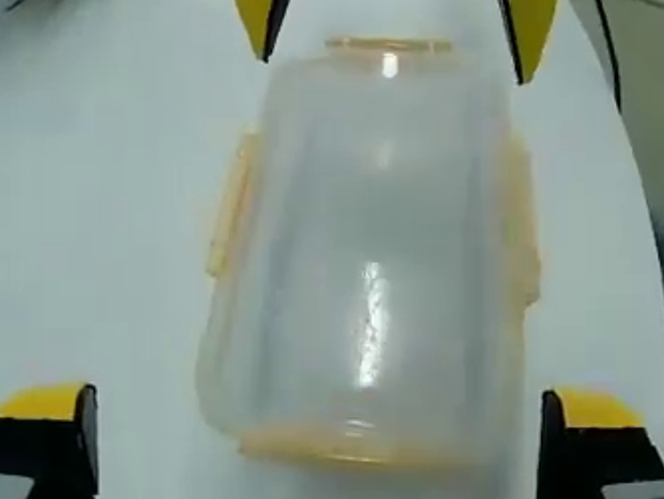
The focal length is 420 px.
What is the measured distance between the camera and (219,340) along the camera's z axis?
0.209m

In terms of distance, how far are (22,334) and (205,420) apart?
0.146 m

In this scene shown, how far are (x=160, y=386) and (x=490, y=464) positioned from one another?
170mm

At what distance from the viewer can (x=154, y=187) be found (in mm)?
251

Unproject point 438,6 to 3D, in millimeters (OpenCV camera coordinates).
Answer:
(87, -192, 290)

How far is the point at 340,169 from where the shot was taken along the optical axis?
24.0 centimetres

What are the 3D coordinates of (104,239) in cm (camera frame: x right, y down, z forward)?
(-14.5, -0.3, 24.1)

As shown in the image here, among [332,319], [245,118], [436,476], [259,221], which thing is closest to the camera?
[436,476]

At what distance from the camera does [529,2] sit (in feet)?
0.402

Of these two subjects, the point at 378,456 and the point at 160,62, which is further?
the point at 160,62

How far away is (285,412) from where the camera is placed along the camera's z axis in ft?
0.631

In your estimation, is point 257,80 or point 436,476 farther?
point 257,80

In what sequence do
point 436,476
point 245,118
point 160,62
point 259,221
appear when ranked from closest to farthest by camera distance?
1. point 436,476
2. point 259,221
3. point 245,118
4. point 160,62

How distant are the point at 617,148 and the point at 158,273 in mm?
298

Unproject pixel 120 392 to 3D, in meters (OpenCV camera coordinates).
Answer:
(-0.115, 0.082, 0.203)

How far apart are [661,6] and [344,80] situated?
2.148 meters

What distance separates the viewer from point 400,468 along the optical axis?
176 mm

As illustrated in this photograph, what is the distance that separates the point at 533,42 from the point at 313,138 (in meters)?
0.147

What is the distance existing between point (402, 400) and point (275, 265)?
0.313ft

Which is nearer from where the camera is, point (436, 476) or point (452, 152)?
point (436, 476)

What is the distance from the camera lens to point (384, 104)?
255mm

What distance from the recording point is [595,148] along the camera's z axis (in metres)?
0.226

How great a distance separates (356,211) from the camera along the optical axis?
229 mm
